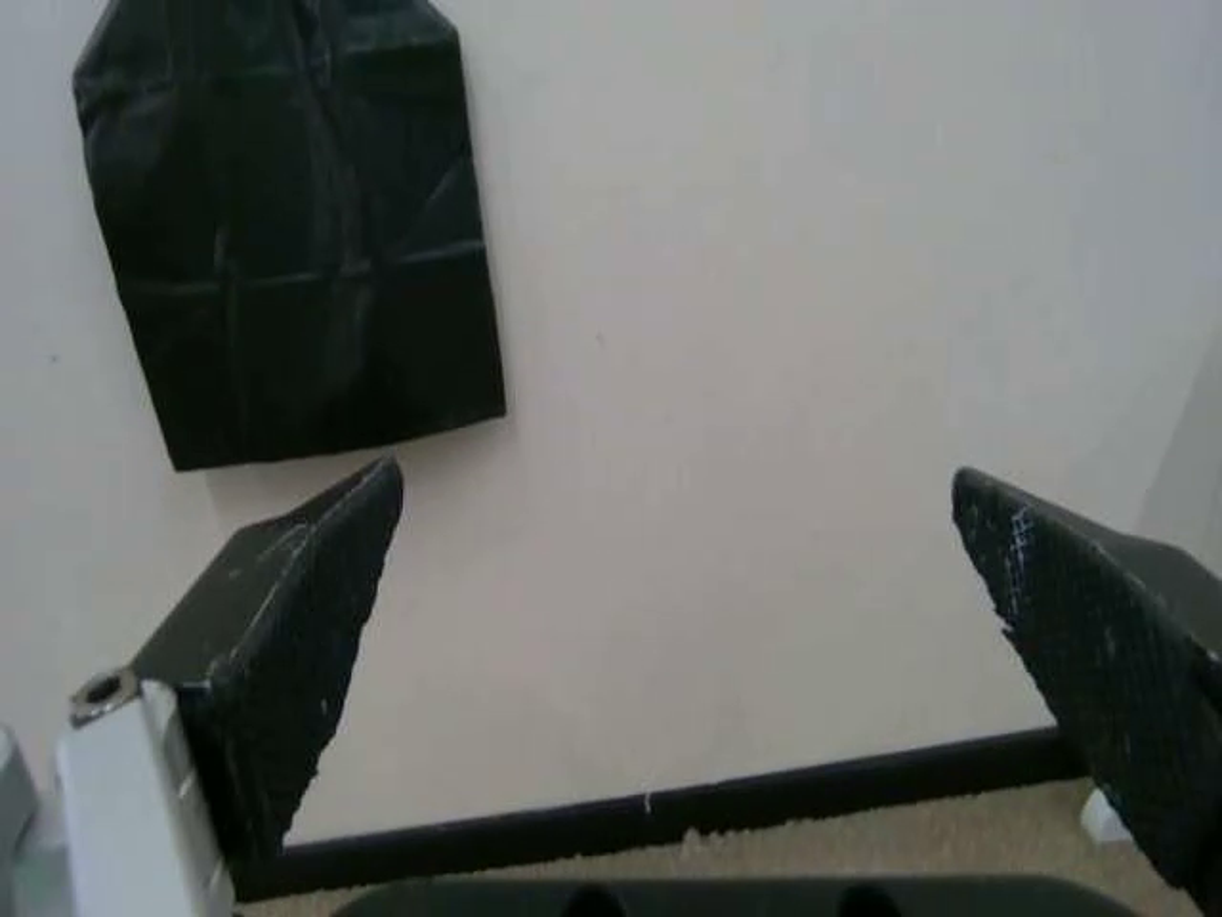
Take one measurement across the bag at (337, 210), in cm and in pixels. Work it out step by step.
Physical size ≈ 30.0 cm
Opposite edges: (106, 242), (477, 192)
Apparent size = √((477 − 106)² + (242 − 192)²) = 374 px
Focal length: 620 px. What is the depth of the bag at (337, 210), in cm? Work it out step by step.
Depth = focal length × physical size ÷ apparent size = 620 × 30.0 ÷ 374 = 49.7 cm
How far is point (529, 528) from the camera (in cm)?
60.5
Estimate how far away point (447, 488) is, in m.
0.59
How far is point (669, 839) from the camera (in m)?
0.70
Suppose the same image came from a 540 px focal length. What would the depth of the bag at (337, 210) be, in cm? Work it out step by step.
Depth = focal length × physical size ÷ apparent size = 540 × 30.0 ÷ 374 = 43.3 cm
